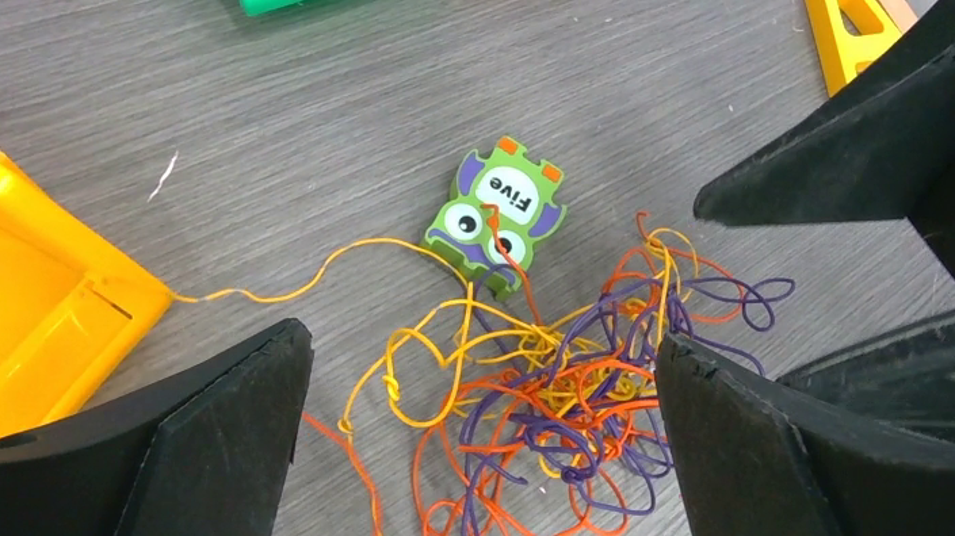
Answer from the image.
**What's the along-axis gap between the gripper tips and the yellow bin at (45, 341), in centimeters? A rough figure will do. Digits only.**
2

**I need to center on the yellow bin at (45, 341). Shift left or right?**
left

